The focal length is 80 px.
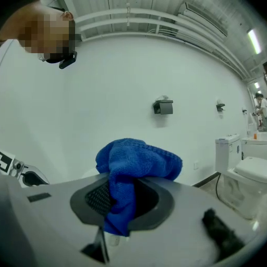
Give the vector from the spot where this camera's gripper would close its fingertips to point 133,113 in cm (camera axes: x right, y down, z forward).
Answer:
(2.0, -24.5, 65.9)

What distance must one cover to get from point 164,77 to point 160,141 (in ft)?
2.458

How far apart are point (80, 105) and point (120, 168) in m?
0.909

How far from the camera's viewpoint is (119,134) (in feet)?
2.438

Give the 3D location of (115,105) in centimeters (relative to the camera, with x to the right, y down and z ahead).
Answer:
(-17.7, -28.2, 74.9)

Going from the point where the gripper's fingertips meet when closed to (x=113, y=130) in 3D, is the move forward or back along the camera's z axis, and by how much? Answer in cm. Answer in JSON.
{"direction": "forward", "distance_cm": 63.3}

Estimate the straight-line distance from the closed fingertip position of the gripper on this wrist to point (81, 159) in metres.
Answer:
0.814

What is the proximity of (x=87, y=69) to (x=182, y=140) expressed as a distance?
55.91 inches

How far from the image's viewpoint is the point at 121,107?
2.474 ft

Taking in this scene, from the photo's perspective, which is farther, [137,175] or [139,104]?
[139,104]

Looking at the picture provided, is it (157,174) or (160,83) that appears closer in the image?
(157,174)

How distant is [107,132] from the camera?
732mm

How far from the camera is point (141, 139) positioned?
2.503ft

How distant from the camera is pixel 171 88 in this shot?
0.822 m

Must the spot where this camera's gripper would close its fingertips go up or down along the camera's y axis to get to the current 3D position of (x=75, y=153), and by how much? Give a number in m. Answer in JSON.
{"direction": "down", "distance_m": 0.165}

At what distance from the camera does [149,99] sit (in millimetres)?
787

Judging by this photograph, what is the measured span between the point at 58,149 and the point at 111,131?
24.42 inches

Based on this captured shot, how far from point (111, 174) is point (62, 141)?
0.971m

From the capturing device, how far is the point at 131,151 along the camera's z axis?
8.9cm

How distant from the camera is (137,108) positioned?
2.528ft

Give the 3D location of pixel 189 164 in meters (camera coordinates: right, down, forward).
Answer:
(0.665, 0.365, 0.807)

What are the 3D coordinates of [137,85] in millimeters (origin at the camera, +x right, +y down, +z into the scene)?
(58, -523, 781)

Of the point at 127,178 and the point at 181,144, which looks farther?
the point at 181,144

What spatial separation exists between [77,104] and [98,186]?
0.952 metres

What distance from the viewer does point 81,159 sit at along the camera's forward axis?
690 mm
